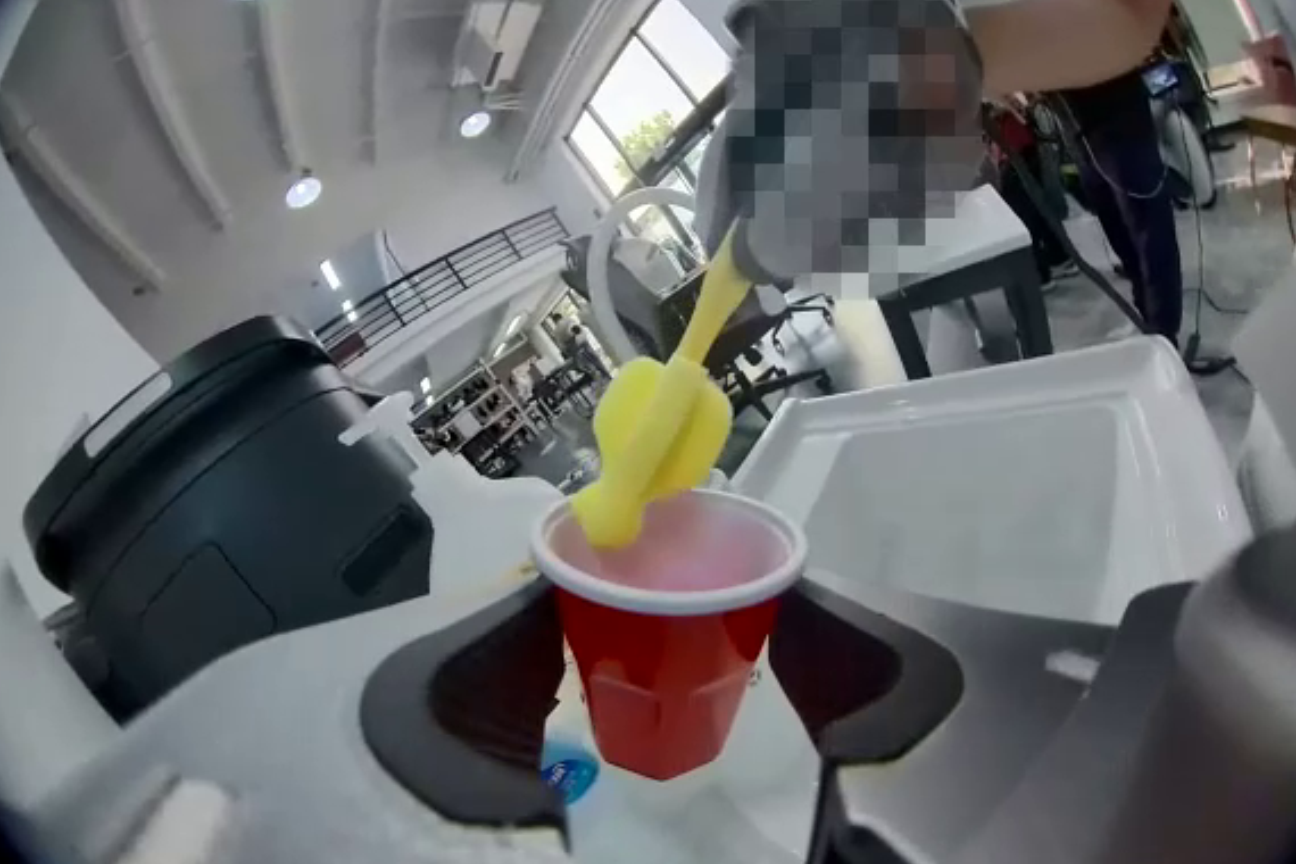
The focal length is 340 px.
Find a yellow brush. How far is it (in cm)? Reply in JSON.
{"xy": [662, 421], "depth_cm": 8.6}
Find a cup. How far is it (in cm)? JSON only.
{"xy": [667, 619], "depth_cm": 5.5}
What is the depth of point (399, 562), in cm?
33.6
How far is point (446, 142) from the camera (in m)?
4.215
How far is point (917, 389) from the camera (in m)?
0.346
